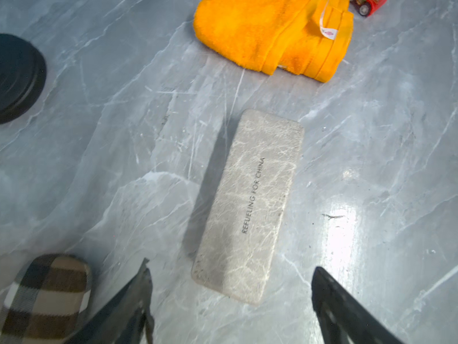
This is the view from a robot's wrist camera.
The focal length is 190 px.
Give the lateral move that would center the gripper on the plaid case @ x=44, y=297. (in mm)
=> Left by 158 mm
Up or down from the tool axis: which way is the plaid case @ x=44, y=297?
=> Down
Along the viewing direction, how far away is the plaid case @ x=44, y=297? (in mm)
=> Around 161 mm
